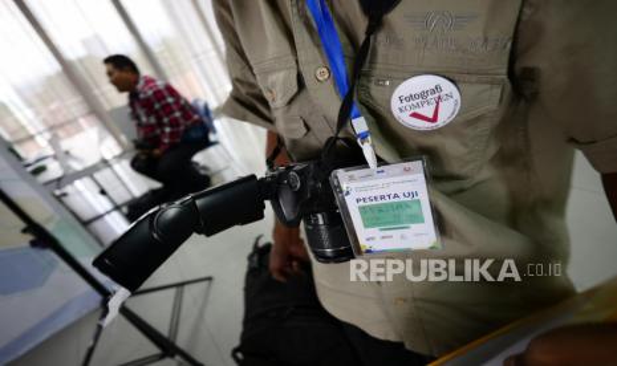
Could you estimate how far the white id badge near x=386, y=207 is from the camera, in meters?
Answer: 0.351 meters
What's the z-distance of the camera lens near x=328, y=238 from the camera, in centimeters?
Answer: 37.2 centimeters
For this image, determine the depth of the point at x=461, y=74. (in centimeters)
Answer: 30.6 centimeters
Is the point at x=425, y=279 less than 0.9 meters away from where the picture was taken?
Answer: Yes
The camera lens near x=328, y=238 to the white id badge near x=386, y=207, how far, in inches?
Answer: 2.9 inches
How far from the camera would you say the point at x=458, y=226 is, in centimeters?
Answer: 36.7 centimeters
